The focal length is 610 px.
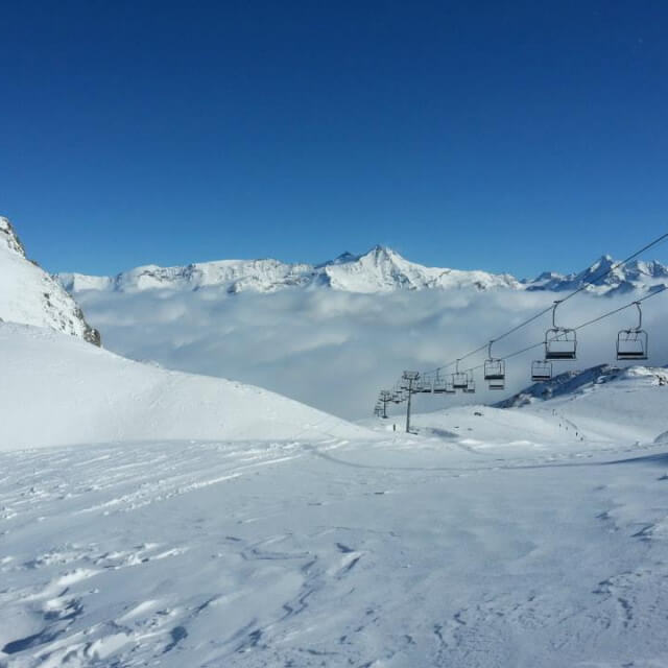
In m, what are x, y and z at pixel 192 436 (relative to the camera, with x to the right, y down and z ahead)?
(-6.45, 4.69, 27.92)

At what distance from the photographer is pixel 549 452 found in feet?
69.8

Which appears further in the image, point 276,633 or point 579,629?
point 276,633

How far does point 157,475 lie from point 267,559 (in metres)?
9.64

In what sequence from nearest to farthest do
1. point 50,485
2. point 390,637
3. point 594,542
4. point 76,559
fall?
point 390,637 < point 594,542 < point 76,559 < point 50,485

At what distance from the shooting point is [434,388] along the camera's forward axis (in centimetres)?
4456

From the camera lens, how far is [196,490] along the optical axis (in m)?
14.2

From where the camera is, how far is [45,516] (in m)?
12.0

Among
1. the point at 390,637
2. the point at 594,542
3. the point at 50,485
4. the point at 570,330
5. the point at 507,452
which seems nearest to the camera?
the point at 390,637

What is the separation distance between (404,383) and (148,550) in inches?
1845

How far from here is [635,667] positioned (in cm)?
384

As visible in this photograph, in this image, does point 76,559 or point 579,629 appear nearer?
point 579,629

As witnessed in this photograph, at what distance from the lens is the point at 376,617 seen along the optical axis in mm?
5328

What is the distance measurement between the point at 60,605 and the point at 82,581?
2.59 ft

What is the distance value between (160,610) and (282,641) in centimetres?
182

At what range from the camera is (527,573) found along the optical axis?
5863 mm

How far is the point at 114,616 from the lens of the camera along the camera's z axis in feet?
20.5

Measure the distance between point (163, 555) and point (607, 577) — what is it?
5.71 meters

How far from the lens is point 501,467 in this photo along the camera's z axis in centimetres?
1525

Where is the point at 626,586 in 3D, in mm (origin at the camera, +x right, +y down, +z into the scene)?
(2445, 2105, 5109)

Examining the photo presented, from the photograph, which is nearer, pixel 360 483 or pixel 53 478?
pixel 360 483

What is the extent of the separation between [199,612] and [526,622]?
3.19m

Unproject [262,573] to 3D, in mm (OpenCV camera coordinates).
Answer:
(-828, 2775, 7090)
